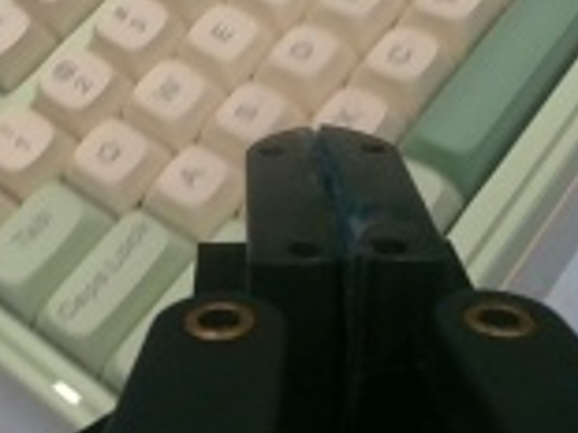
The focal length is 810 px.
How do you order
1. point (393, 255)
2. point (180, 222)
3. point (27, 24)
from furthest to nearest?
point (27, 24)
point (180, 222)
point (393, 255)

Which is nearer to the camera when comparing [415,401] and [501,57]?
[415,401]

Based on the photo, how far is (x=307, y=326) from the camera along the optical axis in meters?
0.09

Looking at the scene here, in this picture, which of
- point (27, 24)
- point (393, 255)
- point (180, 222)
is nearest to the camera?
point (393, 255)

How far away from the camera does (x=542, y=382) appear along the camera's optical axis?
69mm

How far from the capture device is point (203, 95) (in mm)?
175

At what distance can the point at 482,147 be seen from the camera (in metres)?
0.16

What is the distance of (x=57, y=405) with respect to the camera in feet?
0.49

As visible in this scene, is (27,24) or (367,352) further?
(27,24)

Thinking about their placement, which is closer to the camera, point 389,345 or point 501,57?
point 389,345

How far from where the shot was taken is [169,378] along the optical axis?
0.227ft

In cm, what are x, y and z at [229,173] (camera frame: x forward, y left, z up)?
(16.3, 1.2, 0.8)

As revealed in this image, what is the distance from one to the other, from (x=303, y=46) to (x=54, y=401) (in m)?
0.09

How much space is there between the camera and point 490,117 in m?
0.16

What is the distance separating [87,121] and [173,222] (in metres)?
0.03

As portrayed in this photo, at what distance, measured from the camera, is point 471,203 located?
0.16m

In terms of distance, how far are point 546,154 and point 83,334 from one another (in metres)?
0.10

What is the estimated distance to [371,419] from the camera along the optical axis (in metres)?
0.09

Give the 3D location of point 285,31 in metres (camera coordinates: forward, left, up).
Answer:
(0.186, 0.001, 0.042)

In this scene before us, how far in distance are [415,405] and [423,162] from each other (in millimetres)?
84

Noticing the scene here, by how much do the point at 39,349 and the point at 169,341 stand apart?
0.297 feet

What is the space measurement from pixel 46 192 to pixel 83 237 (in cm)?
1.3

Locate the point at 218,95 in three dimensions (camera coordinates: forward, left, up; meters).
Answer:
(0.178, 0.016, 0.026)
